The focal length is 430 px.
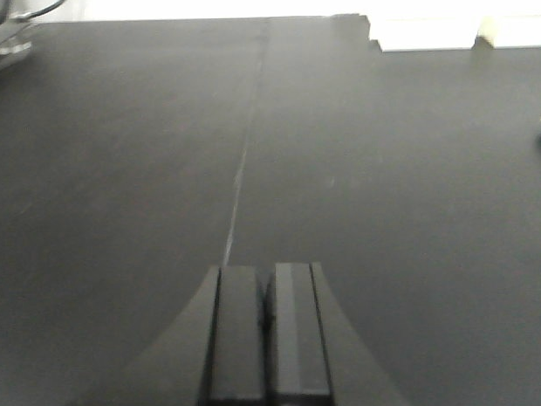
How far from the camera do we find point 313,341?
3.38 inches

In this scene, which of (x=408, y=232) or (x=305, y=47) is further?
(x=305, y=47)

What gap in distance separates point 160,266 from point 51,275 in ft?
0.250

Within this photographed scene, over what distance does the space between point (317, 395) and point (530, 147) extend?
0.422 meters

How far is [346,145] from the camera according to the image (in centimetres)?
43.1

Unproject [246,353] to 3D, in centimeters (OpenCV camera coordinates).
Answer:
(-0.5, 2.9, 8.4)

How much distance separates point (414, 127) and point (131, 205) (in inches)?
11.56

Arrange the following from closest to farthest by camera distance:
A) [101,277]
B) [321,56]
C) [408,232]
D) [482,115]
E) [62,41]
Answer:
1. [101,277]
2. [408,232]
3. [482,115]
4. [321,56]
5. [62,41]

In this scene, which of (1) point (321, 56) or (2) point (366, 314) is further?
(1) point (321, 56)

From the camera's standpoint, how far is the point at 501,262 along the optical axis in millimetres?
302

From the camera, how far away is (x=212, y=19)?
801 mm

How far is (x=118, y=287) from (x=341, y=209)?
0.179 meters

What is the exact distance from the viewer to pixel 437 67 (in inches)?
22.57

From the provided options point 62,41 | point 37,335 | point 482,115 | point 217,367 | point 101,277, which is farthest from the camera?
point 62,41

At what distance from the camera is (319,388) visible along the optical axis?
7.5cm

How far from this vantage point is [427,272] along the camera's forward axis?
11.72 inches

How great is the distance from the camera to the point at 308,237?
329 millimetres

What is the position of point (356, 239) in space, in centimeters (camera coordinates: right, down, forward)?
(6.4, 2.7, 32.5)

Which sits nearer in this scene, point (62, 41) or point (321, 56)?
point (321, 56)

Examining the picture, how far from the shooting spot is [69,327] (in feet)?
0.897

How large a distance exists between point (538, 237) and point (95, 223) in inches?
13.25

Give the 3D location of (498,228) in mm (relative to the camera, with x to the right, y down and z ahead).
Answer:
(170, 19, 329)

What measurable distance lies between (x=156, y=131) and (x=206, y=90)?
0.115m
